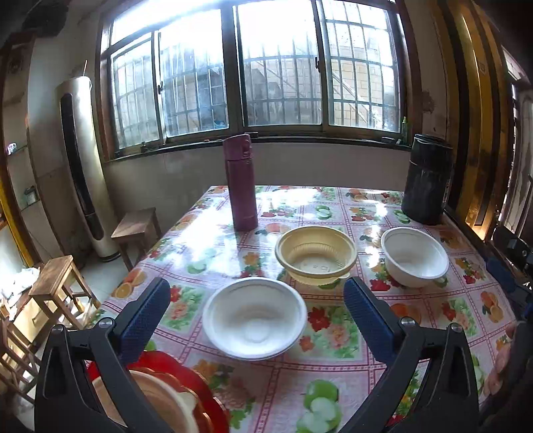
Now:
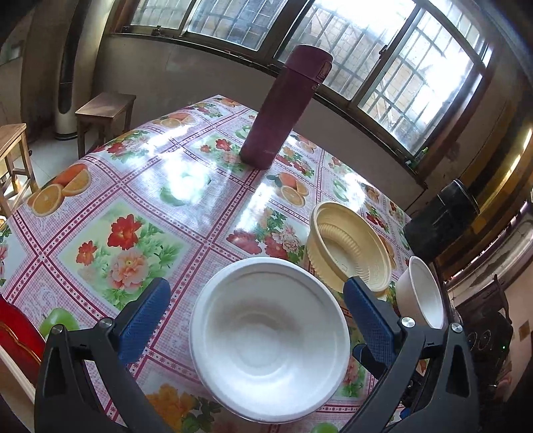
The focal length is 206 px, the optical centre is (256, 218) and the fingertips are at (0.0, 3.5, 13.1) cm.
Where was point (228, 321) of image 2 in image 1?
[233, 321]
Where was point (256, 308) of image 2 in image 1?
[249, 309]
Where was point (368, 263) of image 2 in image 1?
[344, 256]
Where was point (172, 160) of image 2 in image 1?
[190, 249]
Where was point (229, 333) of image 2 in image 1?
[235, 327]
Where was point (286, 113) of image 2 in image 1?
[243, 188]
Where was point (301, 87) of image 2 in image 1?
[240, 168]
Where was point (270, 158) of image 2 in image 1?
[253, 220]
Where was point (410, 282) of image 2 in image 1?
[387, 254]
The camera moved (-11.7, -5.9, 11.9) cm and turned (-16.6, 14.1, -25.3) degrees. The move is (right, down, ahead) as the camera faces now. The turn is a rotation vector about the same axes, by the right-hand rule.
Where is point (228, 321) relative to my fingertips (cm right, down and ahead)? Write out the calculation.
Match in image 1: (233, 321)
Lens distortion: noticeable, but triangulation still works here
Corrected for the turn = (233, 321) rotated by (16.6, -14.1, 25.3) degrees = (155, 231)
Disparity in y = 231 - 321 = -90 px
Pixels from centre = 231 - 218 = 13 px
Depth = (focal length · move down - pixels from centre · move ahead) / disparity = (206 · (-5.9) - 13 · 11.9) / (-90) = (-1215.4 - 154.7) / (-90) = -1370.1 / (-90) = 15.2 cm
Right of the camera ≈ -2.3 cm
Down from the camera ≈ 8.4 cm
From the fingertips = (right, down, depth) - fingertips = (-2.3, 8.4, 15.2) - (0.0, 3.5, 13.1) = (-2.3, 4.9, 2.1) cm
Would closing now pinch that exact spot? no
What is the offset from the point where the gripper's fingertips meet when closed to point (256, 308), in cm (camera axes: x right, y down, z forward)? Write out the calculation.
Match in image 1: (249, 309)
Lens distortion: small
Corrected for the turn = (249, 309) rotated by (16.6, -14.1, 25.3) degrees = (175, 227)
Disparity in x = 175 - 256 = -81 px
Pixels from centre = 175 - 256 = -81 px
Depth = (focal length · move right - pixels from centre · move ahead) / disparity = (206 · (-11.7) - (-81) · 11.9) / (-81) = (-2410.2 - (-963.9)) / (-81) = -1446.3 / (-81) = 17.9 cm
Right of the camera ≈ 0.0 cm
Down from the camera ≈ 8.4 cm
From the fingertips = (right, down, depth) - fingertips = (0.0, 8.4, 17.9) - (0.0, 3.5, 13.1) = (0.0, 4.9, 4.8) cm
Would closing now pinch that exact spot? no
